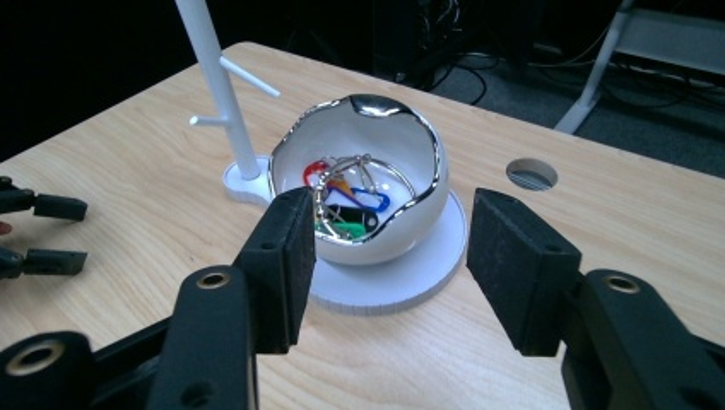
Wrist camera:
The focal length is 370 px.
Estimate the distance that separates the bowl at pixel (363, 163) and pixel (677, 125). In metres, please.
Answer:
Close to 1.679 metres.
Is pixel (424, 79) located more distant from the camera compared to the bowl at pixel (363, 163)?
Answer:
Yes
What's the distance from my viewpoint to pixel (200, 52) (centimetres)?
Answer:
It's 29.1 centimetres away.
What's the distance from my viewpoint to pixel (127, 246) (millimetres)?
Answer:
It's about 355 millimetres away.
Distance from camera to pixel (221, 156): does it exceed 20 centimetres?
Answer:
Yes
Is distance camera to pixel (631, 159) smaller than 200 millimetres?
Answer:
No
